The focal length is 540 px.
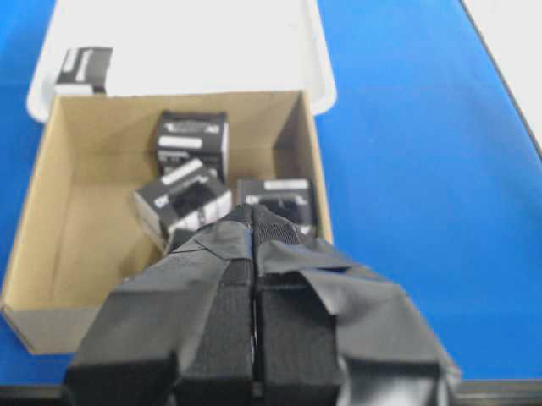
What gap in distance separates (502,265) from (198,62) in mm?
383

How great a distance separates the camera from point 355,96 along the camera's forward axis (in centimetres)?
58.6

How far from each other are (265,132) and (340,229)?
118 millimetres

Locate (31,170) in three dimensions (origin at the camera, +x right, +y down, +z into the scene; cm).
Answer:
(-21.5, -2.8, 50.6)

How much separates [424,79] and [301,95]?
0.661 feet

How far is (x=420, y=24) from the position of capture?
67.7cm

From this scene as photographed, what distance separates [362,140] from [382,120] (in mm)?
39

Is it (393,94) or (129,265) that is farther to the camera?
(393,94)

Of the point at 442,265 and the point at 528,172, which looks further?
the point at 528,172

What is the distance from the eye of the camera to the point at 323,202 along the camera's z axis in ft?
1.310

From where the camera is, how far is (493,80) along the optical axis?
611 mm

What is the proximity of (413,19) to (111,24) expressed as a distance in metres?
0.377

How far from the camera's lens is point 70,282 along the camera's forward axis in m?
0.430

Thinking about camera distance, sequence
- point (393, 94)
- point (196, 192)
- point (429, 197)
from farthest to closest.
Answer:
point (393, 94) > point (429, 197) > point (196, 192)

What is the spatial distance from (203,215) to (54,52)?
0.286 m

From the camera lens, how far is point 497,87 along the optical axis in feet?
1.983

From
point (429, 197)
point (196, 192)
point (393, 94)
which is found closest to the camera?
point (196, 192)

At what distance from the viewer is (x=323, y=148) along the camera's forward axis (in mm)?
536

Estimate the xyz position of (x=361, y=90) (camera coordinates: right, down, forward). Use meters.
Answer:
(0.110, -0.120, 0.592)

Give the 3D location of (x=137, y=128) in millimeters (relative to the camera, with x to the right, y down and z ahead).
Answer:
(-113, -65, 495)

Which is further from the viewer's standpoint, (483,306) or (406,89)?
(406,89)

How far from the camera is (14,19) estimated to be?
65.8 cm

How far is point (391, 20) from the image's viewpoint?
2.229 ft
